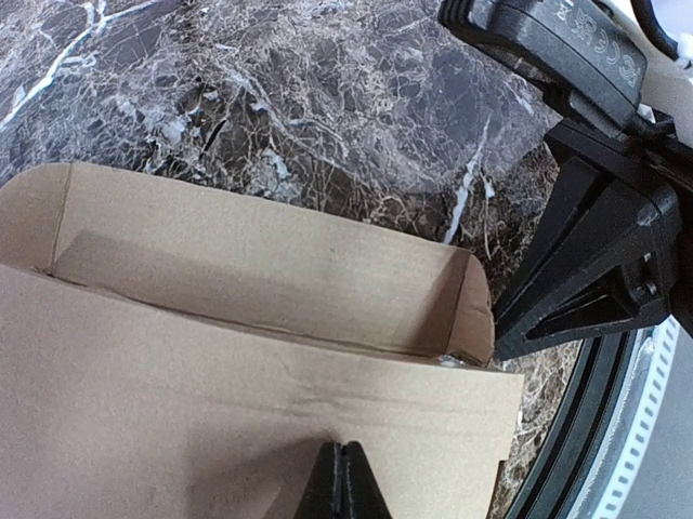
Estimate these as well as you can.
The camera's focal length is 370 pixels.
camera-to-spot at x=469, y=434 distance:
10.4 cm.
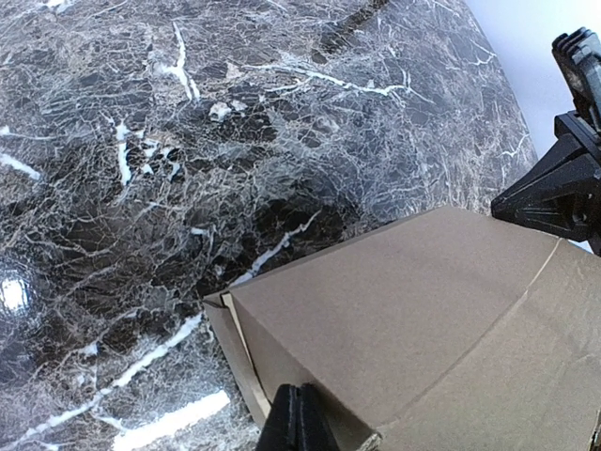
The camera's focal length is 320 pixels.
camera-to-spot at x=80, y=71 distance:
16.0 cm.
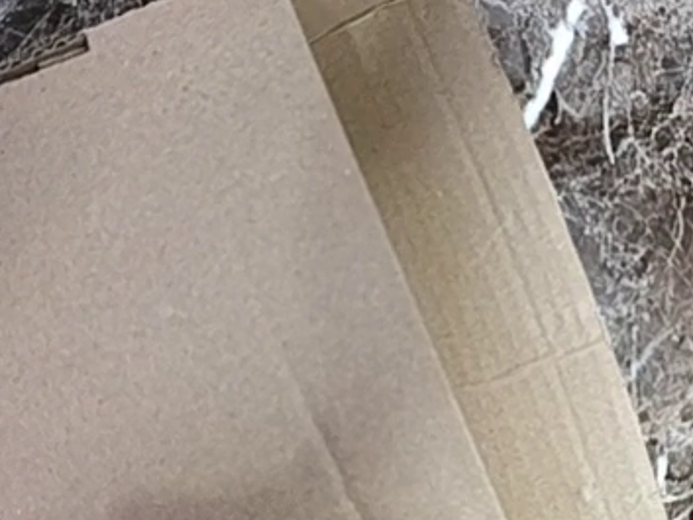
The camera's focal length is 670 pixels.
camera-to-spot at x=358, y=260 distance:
9.5 cm.
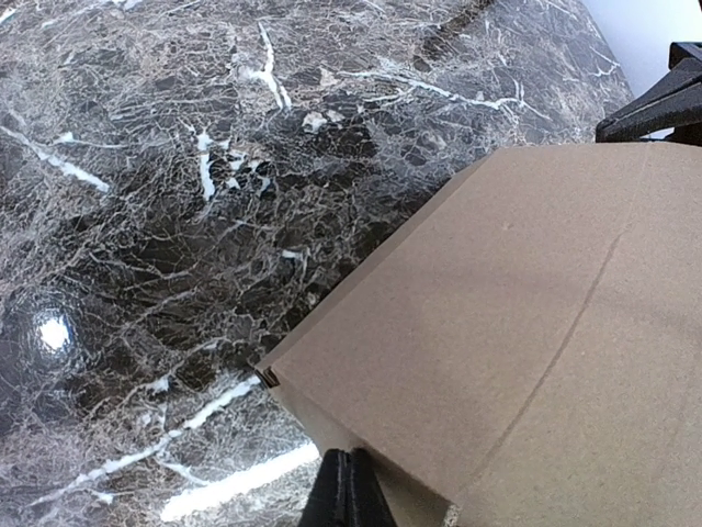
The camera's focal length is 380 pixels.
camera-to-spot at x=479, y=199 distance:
15.8 cm.
